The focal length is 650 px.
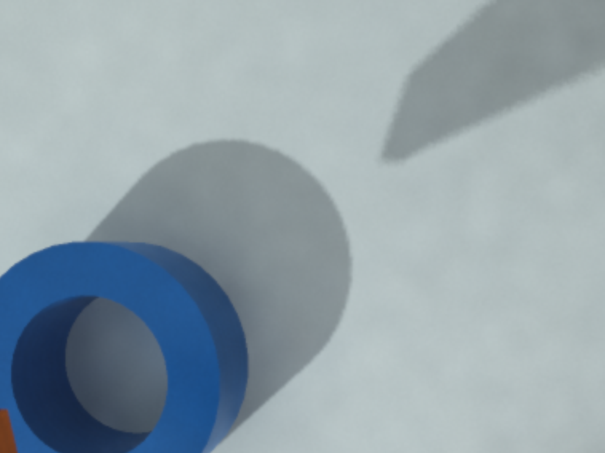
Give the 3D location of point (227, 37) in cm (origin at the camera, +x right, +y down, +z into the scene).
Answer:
(-1.5, -3.9, 14.0)

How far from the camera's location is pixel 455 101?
0.429 ft

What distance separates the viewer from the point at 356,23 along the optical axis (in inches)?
5.31

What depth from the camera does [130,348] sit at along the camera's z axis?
0.468 feet

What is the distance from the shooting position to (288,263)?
0.447 ft

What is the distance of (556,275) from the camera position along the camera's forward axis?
12.6 centimetres

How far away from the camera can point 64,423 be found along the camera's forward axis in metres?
0.135

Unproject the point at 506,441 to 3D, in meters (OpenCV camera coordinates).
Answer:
(0.041, 0.043, 0.127)

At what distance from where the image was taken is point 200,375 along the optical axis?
11.9 cm

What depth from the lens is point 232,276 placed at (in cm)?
13.9

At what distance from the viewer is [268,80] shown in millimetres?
138
